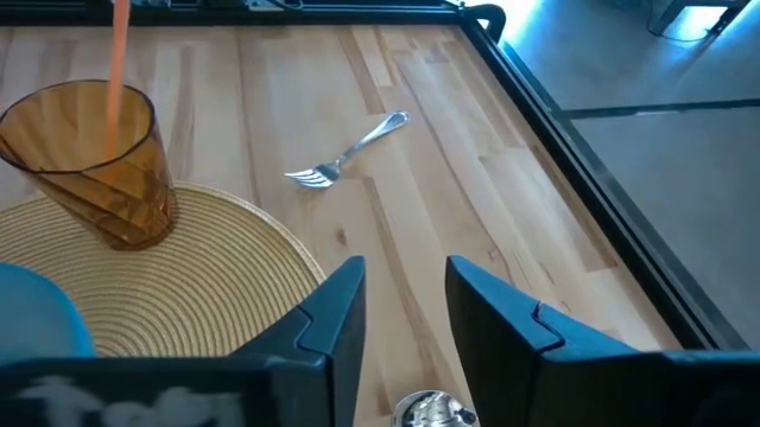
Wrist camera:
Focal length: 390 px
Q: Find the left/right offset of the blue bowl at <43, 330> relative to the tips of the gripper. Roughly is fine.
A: Probably 20 cm left.
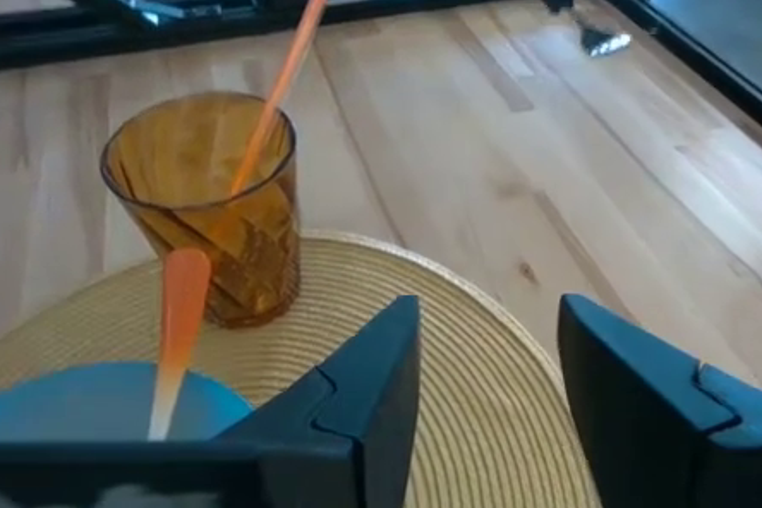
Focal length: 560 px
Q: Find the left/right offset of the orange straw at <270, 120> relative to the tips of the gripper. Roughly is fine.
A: Probably 10 cm left.
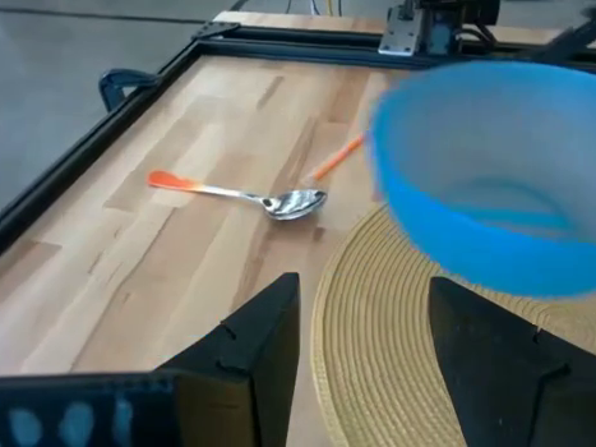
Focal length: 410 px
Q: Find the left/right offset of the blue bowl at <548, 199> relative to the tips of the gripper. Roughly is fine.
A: Probably 13 cm right.
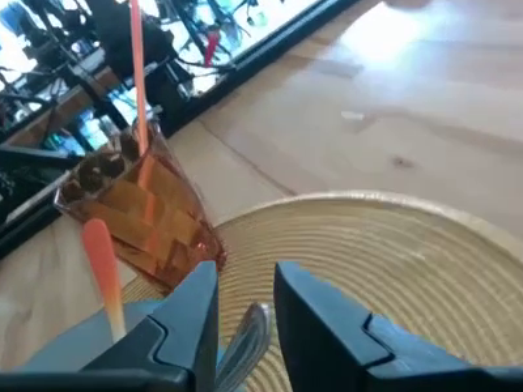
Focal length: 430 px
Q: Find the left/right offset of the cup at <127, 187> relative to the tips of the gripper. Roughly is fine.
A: Probably 6 cm left.
